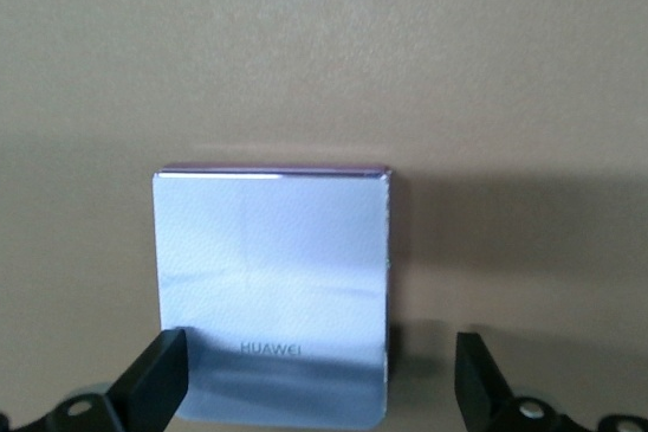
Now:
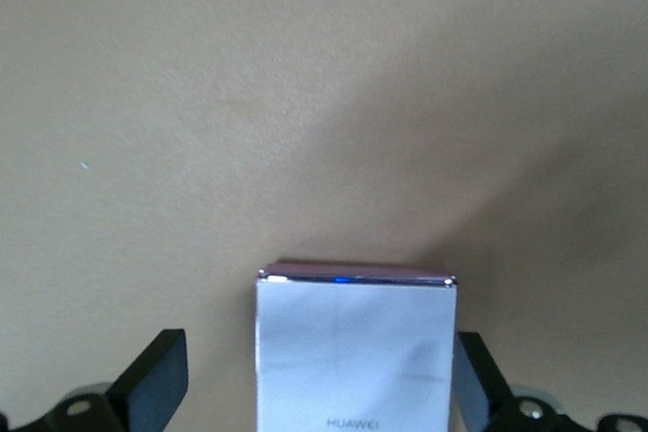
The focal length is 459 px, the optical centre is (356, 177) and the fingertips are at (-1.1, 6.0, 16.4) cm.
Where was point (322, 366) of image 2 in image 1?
[230, 278]
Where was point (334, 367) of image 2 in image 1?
[244, 279]
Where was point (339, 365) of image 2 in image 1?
[251, 276]
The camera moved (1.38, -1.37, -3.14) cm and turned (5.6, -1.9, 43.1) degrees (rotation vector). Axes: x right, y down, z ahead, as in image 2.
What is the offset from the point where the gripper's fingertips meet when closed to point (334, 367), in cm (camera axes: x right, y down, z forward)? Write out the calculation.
In image 1: (244, 279)
Lens distortion: small
Without the rotation = (244, 279) rotated by (-5.6, 1.9, -43.1) degrees = (374, 368)
Shift in x = 374 − 334 = 40 px
Pixels from centre = 374 − 356 = 18 px
Depth = (focal length × move right − pixels from centre × move ahead) ÷ shift = (459 × 1.38 − 18 × (-3.14)) ÷ 40 = (633.42 − (-56.52)) ÷ 40 = 689.94 ÷ 40 = 17.2 cm
Right of the camera = (x − centre x) × depth ÷ focal length = (334 − 356) × 17.2 ÷ 459 = -0.8 cm
Down from the camera = (y − centre y) × depth ÷ focal length = (367 − 177) × 17.2 ÷ 459 = 7.1 cm
Offset = (right, down, depth) − fingertips = (-0.8, 7.1, 17.2) − (-1.1, 6.0, 16.4) = (0.3, 1.1, 0.8) cm
Between the fingers? maybe
